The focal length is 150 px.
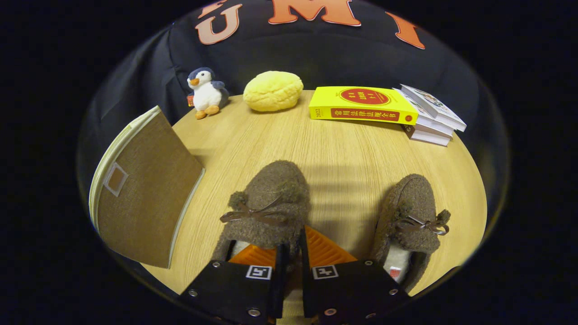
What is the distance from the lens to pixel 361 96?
309 millimetres

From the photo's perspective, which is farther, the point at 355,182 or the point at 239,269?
the point at 355,182

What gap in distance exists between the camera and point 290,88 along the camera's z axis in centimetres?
32.9

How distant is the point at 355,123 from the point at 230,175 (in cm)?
30.2

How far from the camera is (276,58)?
46.1 centimetres

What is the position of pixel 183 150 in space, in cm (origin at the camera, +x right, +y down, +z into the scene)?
(-19.0, -3.6, 20.5)

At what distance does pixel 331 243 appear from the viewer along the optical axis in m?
0.105

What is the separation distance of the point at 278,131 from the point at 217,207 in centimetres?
22.6

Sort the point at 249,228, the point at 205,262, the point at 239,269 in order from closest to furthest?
the point at 239,269 → the point at 249,228 → the point at 205,262

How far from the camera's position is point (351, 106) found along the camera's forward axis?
28.3 cm

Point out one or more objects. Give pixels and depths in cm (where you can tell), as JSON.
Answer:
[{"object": "brown fabric storage box", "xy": [144, 194]}, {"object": "thick yellow book", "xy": [363, 104], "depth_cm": 27.7}, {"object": "yellow bun-shaped cushion", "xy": [273, 90], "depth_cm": 32.2}, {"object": "penguin plush", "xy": [205, 92], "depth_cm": 38.8}, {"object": "round wooden table", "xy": [343, 149], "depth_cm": 26.6}]

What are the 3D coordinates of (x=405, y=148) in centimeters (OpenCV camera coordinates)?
(23.7, -4.9, 24.6)

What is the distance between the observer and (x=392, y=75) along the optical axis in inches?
14.58

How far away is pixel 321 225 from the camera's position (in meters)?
0.178

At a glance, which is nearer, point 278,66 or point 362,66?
point 362,66

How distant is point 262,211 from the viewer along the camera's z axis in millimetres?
123

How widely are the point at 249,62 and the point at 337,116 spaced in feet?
1.829
